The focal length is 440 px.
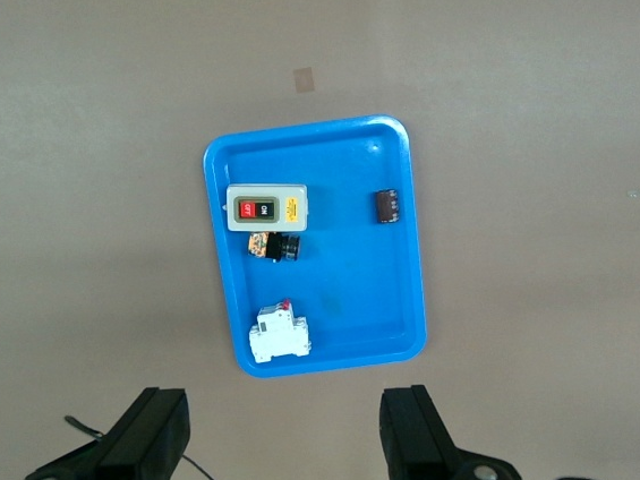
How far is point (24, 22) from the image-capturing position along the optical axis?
549mm

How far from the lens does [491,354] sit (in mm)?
637

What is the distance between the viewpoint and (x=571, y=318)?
2.064 feet

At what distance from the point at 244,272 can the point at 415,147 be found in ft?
0.935

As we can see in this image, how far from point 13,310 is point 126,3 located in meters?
0.449

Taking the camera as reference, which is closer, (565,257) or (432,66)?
(432,66)

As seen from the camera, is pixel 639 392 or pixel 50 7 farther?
pixel 639 392

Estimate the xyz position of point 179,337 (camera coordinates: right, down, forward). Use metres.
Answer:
(-0.202, 0.141, 0.625)

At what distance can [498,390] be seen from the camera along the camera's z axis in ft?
2.124

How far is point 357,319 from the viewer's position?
2.049 feet

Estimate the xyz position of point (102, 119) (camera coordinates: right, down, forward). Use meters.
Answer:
(-0.286, -0.159, 0.571)

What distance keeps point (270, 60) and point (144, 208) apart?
0.258 m

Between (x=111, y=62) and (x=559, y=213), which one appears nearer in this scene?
(x=111, y=62)

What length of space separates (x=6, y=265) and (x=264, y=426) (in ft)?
1.428

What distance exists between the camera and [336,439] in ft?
2.159

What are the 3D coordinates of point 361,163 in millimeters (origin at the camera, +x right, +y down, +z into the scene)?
(55, -101, 586)

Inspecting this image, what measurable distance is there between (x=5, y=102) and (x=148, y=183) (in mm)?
212

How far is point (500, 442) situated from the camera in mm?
663

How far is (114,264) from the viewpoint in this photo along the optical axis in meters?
0.605

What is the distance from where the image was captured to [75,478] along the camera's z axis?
10.9cm

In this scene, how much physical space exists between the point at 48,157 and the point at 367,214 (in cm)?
43.6
